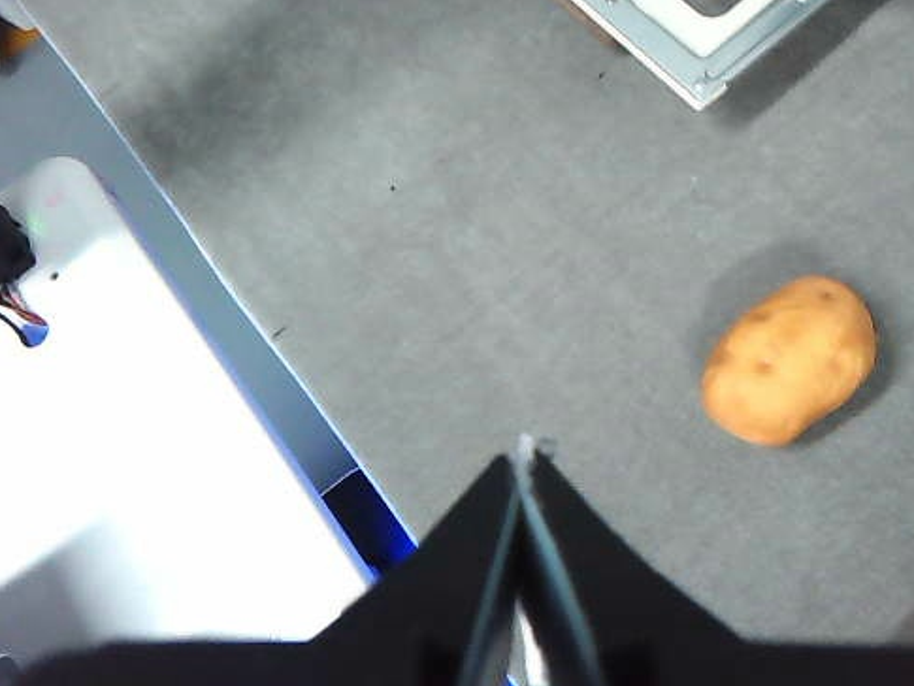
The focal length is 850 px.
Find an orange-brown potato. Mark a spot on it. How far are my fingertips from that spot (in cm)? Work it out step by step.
Where the fingertips would meet: at (523, 473), depth: about 13.4 cm
Orange-brown potato: at (799, 351), depth: about 39.0 cm
Ahead = object depth - fingertip depth = 39.0 - 13.4 = 25.6 cm
Right of the fingertips: about 12.7 cm
Down from the fingertips: about -0.7 cm
Total distance = sqrt(ahead^2 + right^2 + down^2) = sqrt(25.6^2 + 12.7^2 + (-0.7)^2) = 28.6 cm
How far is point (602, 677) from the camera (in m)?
0.073
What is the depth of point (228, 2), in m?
0.581
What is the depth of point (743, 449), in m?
0.437
